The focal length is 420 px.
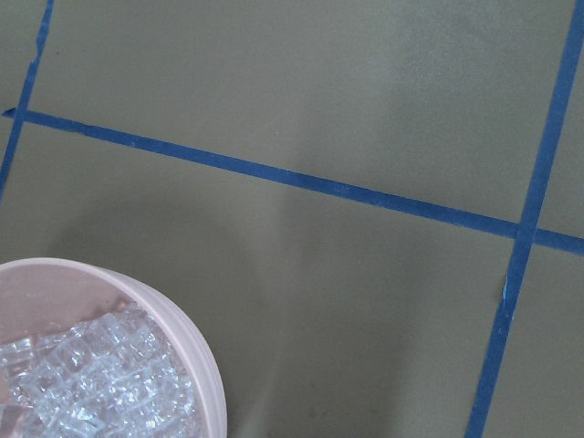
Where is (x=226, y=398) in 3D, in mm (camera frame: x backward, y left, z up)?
(-302, 48, -129)

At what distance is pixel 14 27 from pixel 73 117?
107 millimetres

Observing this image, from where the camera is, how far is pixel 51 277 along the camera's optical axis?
0.256 meters

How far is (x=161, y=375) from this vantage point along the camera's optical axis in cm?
26.9

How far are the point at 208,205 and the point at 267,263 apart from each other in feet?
0.206

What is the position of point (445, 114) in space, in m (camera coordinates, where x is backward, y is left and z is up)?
(-0.285, -0.103, 0.070)

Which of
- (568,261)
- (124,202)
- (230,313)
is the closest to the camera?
(568,261)

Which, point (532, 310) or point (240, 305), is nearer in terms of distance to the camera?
point (532, 310)

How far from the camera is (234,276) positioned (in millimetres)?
308

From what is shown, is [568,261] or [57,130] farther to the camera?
[57,130]

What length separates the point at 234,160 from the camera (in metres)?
0.314

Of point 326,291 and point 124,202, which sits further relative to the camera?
point 124,202

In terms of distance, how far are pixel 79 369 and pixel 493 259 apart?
279 mm

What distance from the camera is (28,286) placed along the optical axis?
263 millimetres

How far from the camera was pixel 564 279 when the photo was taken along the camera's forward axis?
0.262 metres

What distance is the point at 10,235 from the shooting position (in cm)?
35.2

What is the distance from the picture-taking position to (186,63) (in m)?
0.329

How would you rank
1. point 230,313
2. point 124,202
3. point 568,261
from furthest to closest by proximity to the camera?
point 124,202, point 230,313, point 568,261

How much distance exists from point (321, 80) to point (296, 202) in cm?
9.0

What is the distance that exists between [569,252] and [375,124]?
14.8 cm

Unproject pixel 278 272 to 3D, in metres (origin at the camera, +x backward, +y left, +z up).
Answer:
(-0.301, 0.010, -0.039)

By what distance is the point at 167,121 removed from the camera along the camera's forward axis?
1.077ft

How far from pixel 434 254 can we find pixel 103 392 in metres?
0.231
